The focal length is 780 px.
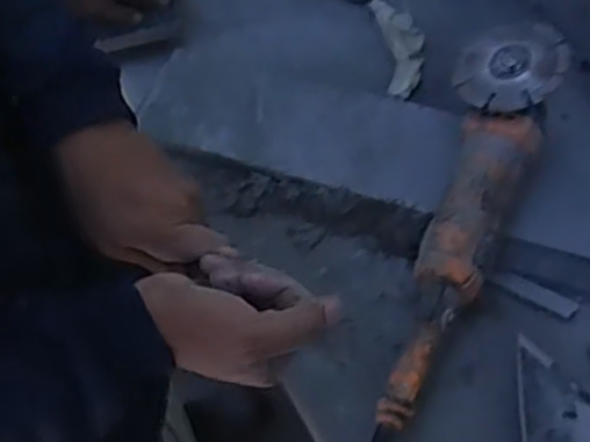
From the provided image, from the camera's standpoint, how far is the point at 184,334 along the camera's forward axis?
1.359 feet

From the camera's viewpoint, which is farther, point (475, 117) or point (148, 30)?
point (148, 30)

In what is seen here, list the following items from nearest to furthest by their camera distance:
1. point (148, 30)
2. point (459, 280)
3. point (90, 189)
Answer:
1. point (90, 189)
2. point (459, 280)
3. point (148, 30)

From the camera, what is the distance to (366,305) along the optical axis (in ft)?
2.400

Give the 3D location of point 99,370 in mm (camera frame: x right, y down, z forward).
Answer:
(-107, 83, 436)

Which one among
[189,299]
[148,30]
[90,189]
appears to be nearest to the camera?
[189,299]

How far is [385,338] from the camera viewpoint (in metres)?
0.719

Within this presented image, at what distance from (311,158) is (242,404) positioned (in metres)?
0.740

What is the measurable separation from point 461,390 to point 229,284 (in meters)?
0.313

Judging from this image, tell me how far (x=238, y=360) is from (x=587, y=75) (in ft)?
1.942

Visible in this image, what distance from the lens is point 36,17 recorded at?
55.2 centimetres

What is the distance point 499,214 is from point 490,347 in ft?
0.401

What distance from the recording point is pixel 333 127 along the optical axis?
2.736ft

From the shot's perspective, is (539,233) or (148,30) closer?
(539,233)

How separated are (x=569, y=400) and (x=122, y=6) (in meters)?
0.612

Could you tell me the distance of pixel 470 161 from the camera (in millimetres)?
698

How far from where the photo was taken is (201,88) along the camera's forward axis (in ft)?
2.869

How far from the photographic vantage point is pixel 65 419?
419 millimetres

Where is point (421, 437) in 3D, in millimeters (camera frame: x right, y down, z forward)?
(109, 187, 655)

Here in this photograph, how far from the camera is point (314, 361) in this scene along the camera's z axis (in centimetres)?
69.8

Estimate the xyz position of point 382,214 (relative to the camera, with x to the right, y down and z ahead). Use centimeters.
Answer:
(8.7, -0.6, 75.9)

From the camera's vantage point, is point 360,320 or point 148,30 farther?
point 148,30

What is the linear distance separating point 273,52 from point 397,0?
157mm
